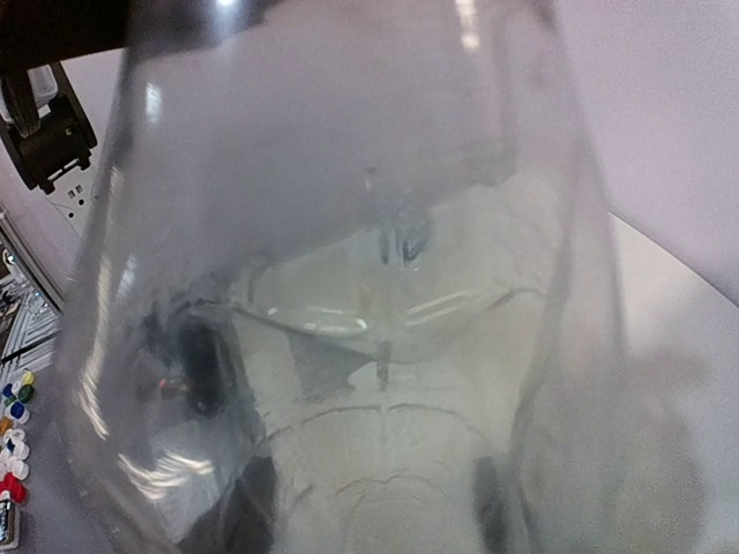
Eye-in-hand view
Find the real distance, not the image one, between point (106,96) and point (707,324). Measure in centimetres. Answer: I'd say 96.7 cm.
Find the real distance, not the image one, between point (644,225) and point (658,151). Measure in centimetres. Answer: I'd say 14.5 cm.
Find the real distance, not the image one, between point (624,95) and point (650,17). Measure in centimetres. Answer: I'd say 14.9 cm.
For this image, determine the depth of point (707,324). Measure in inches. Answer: Estimated at 16.9 in.
